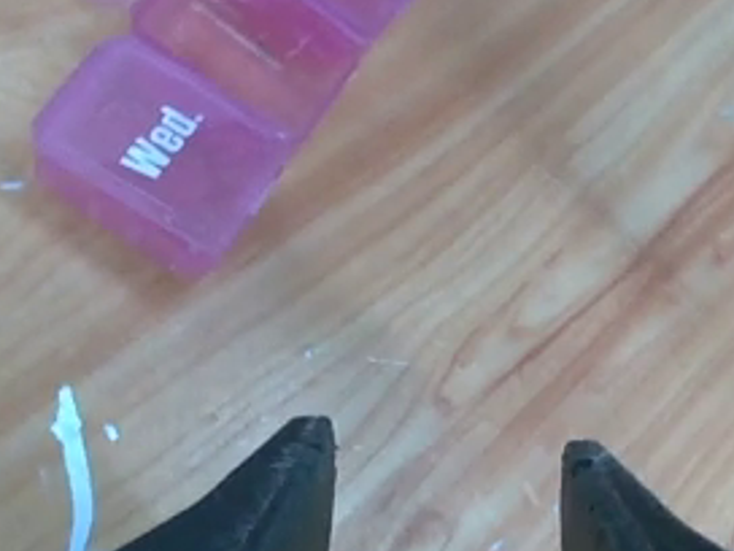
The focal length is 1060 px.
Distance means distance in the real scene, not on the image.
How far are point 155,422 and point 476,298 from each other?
7.4 centimetres

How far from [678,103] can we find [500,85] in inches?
1.98

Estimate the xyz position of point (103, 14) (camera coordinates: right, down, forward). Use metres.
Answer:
(-0.053, -0.052, 0.219)

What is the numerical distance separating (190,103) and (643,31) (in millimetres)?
129

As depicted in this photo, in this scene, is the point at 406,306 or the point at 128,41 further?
the point at 406,306

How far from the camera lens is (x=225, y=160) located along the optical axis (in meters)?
0.19

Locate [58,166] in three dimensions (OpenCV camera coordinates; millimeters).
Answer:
(-53, -19, 186)

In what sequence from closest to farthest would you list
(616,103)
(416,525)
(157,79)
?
(157,79), (416,525), (616,103)

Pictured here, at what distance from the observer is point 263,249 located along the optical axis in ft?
0.71

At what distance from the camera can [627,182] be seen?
9.92 inches

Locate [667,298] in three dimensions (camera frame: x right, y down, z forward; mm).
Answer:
(72, 5, 247)

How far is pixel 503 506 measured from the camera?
0.722 feet

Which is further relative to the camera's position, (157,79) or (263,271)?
(263,271)

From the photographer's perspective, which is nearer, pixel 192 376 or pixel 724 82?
pixel 192 376

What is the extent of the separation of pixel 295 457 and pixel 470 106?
133mm

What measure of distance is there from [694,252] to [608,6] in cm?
6.5

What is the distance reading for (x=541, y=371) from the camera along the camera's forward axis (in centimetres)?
23.1

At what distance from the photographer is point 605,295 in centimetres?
24.2

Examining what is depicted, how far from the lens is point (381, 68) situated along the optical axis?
0.24 meters

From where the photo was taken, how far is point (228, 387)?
20.7cm

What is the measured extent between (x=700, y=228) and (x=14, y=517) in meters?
0.17

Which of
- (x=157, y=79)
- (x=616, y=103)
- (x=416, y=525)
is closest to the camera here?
(x=157, y=79)

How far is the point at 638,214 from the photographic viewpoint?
0.822 feet
